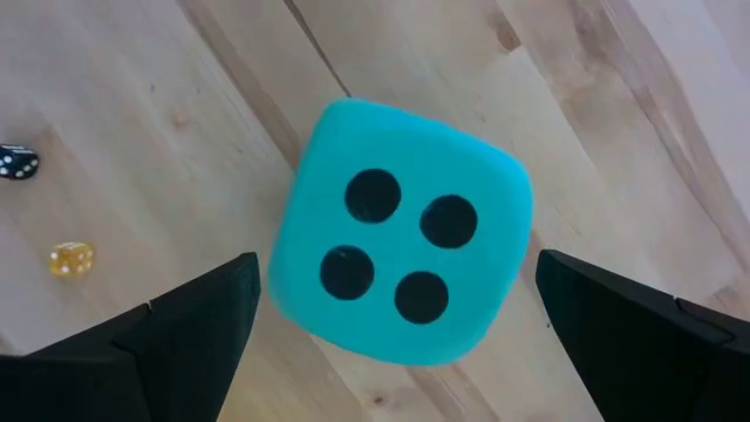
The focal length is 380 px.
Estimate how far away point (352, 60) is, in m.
0.190
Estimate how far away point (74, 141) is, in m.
0.191
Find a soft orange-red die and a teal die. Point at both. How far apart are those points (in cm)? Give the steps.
Soft orange-red die: pixel (72, 257), depth ≈ 18.9 cm
Teal die: pixel (404, 232), depth ≈ 11.9 cm
Difference across the image ≈ 16.1 cm
Depth difference = 18.9 - 11.9 = 7.0 cm
Distance = √(difference across the image² + depth difference²) = √(16.1² + 7.0²) = 17.6 cm
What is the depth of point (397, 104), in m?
0.193
